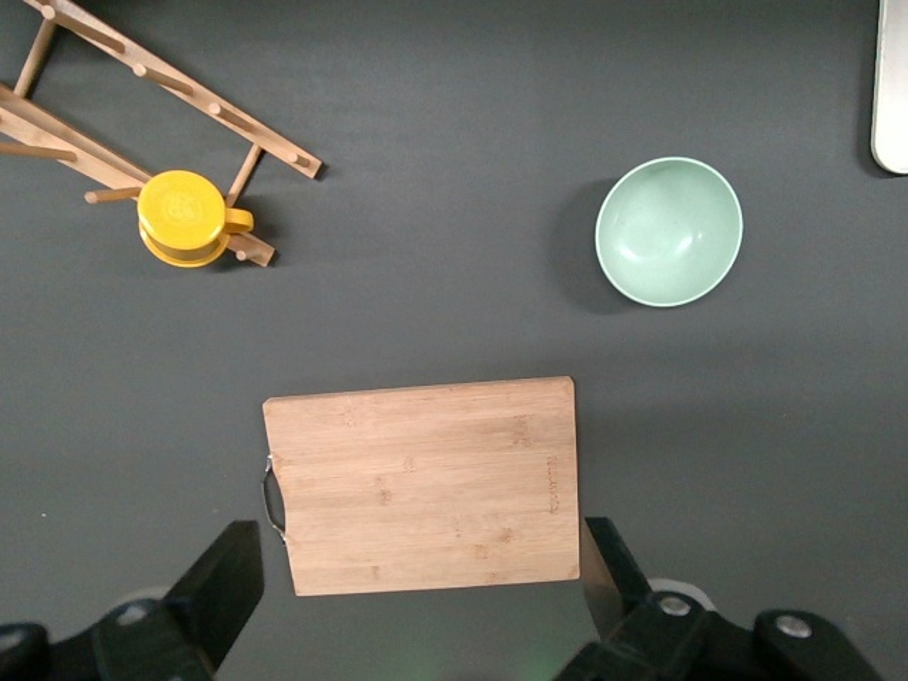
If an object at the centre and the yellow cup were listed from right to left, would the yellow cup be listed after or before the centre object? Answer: After
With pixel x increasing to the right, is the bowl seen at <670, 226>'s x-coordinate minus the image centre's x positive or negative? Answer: Positive
